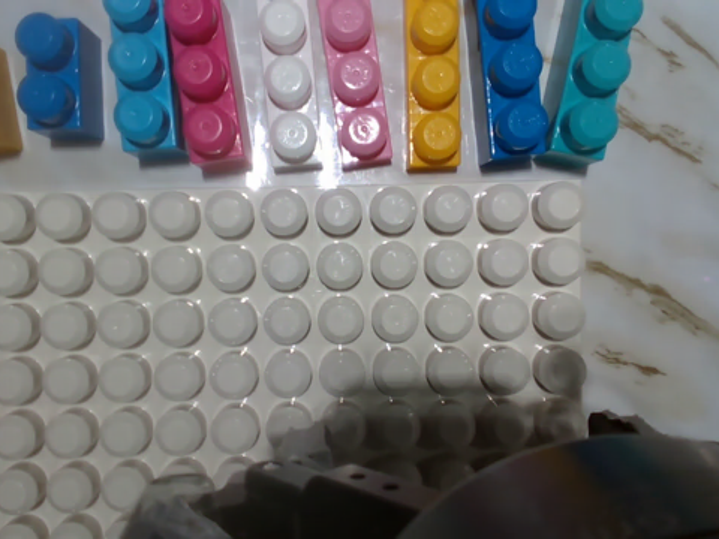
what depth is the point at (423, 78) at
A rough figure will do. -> Approximately 39 centimeters.
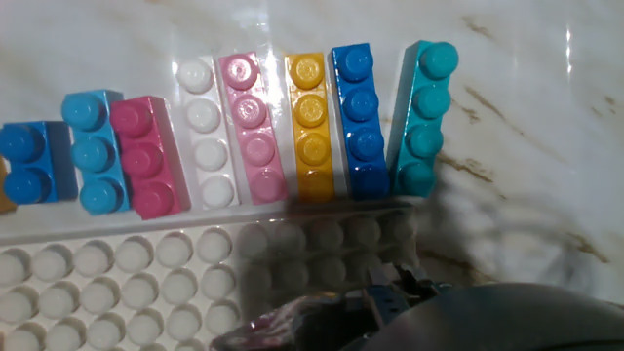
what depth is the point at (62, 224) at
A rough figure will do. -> Approximately 38 centimeters.
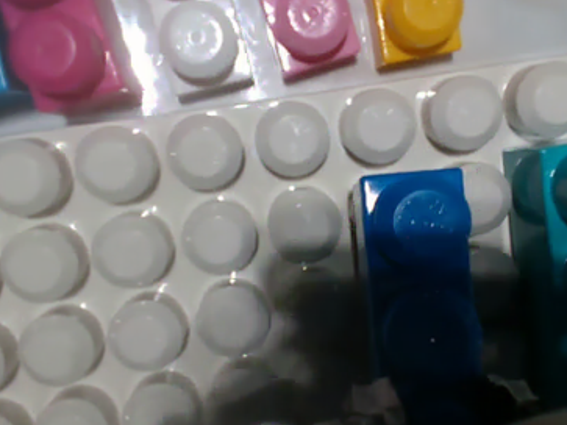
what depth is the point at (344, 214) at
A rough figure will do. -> Approximately 27 centimeters.
